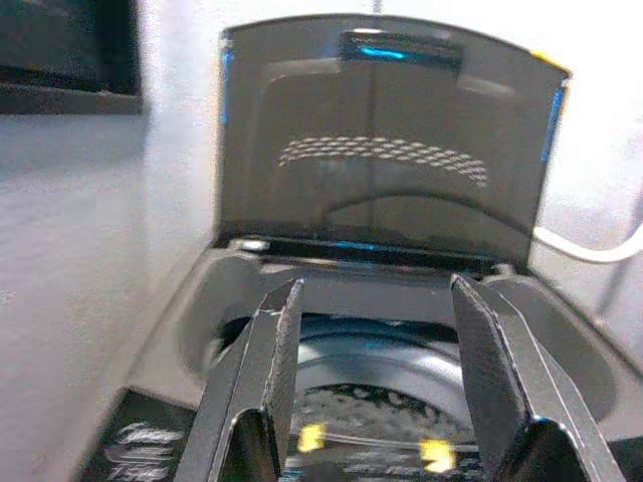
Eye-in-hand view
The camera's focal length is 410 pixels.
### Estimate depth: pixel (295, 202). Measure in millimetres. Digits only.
542

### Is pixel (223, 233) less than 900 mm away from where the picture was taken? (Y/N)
Y

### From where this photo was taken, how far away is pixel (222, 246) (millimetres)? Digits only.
525

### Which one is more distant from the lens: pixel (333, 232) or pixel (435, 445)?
pixel (333, 232)

